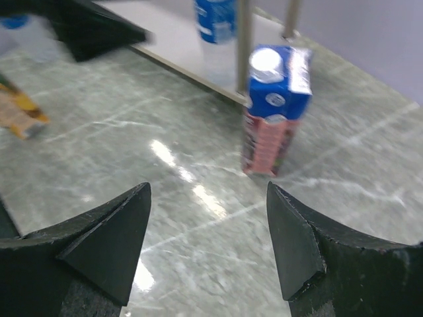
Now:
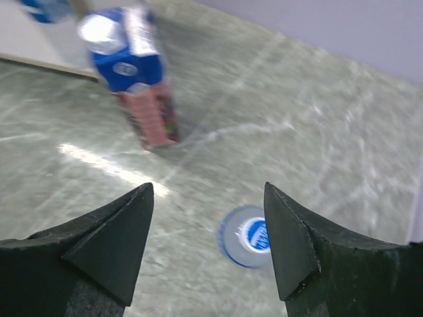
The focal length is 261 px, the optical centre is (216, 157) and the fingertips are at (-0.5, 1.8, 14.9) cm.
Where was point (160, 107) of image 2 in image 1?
[283, 141]
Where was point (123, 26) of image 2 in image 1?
[287, 62]
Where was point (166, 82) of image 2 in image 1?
[300, 121]
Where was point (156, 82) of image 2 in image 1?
[294, 118]
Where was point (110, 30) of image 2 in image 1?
[277, 64]
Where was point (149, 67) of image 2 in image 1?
[295, 103]
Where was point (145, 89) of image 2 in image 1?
[280, 121]
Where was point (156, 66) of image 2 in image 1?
[301, 104]
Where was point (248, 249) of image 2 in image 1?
out of view
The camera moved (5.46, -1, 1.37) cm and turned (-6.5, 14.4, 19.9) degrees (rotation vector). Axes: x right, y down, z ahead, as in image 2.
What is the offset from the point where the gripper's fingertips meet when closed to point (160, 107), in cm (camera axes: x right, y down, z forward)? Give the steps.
Match in image 1: (283, 141)
Lens distortion: small
With the camera's turn undone = (283, 141) rotated by (6.5, -14.4, -19.9) degrees = (203, 102)
Shift in x = 203 - 160 = 43 px
Pixels from centre = 203 - 216 = -13 px
Depth = (focal length * move right - pixels from centre * move ahead) / shift = (261 * 5.46 - (-13) * 1.37) / 43 = (1425.06 - (-17.81)) / 43 = 1442.87 / 43 = 33.6 cm
Right of the camera = (x - centre x) * depth / focal length = (160 - 216) * 33.6 / 261 = -7.2 cm
Down from the camera = (y - centre y) * depth / focal length = (107 - 157) * 33.6 / 261 = -6.4 cm
Offset = (right, down, depth) - fingertips = (-7.2, -6.4, 33.6) - (-0.5, 1.8, 14.9) = (-6.7, -8.2, 18.7) cm
Would closing now pinch that exact spot? no
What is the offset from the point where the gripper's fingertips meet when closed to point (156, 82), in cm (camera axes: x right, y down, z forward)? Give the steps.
Match in image 1: (294, 118)
Lens distortion: small
With the camera's turn undone = (294, 118) rotated by (6.5, -14.4, -19.9) degrees = (206, 76)
Shift in x = 206 - 156 = 50 px
Pixels from centre = 206 - 216 = -10 px
Depth = (focal length * move right - pixels from centre * move ahead) / shift = (261 * 5.46 - (-10) * 1.37) / 50 = (1425.06 - (-13.7)) / 50 = 1438.76 / 50 = 28.8 cm
Right of the camera = (x - centre x) * depth / focal length = (156 - 216) * 28.8 / 261 = -6.6 cm
Down from the camera = (y - centre y) * depth / focal length = (82 - 157) * 28.8 / 261 = -8.3 cm
Offset = (right, down, depth) - fingertips = (-6.6, -8.3, 28.8) - (-0.5, 1.8, 14.9) = (-6.1, -10.1, 13.9) cm
Would closing now pinch that exact spot? no
